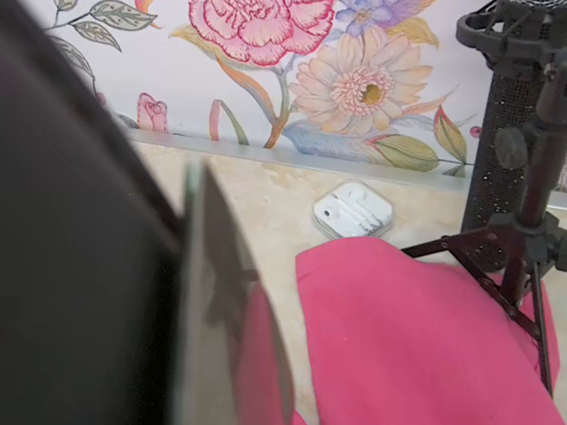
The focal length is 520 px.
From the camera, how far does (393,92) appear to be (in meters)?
0.51

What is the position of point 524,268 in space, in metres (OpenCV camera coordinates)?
(0.153, 0.033, 0.357)

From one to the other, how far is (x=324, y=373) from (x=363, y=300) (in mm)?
56

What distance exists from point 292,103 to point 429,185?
15.7cm

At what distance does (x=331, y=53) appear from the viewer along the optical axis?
50.1 centimetres

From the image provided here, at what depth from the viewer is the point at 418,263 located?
1.327ft

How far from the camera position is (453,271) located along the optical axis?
16.06 inches

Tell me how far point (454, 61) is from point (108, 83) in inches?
15.81

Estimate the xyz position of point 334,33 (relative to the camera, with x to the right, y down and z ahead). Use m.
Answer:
(0.044, -0.155, 0.489)

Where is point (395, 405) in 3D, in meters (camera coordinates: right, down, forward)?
(0.069, 0.113, 0.346)

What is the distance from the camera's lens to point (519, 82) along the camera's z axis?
35.0 cm

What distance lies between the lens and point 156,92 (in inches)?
23.93

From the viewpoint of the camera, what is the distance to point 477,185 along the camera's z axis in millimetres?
400

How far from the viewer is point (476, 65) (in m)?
0.46

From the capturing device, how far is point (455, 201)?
0.50m
